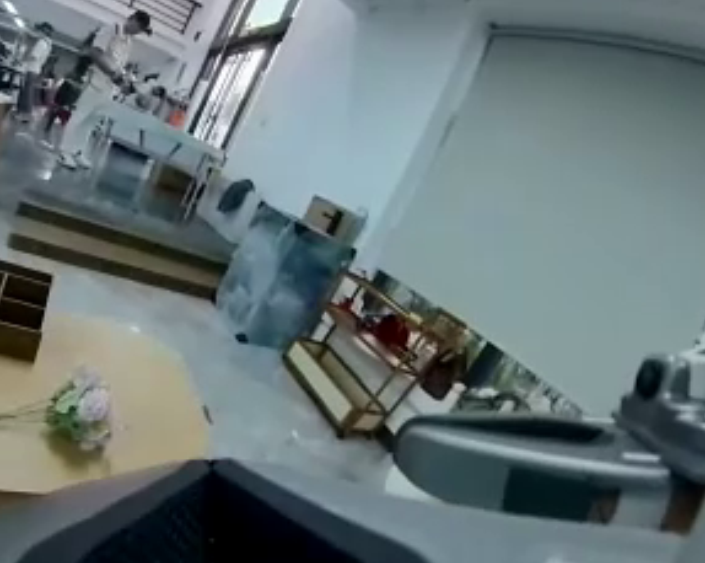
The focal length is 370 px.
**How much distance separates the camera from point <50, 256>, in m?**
1.57 metres

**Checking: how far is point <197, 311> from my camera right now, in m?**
2.13 metres

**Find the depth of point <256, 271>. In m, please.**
2.14 metres

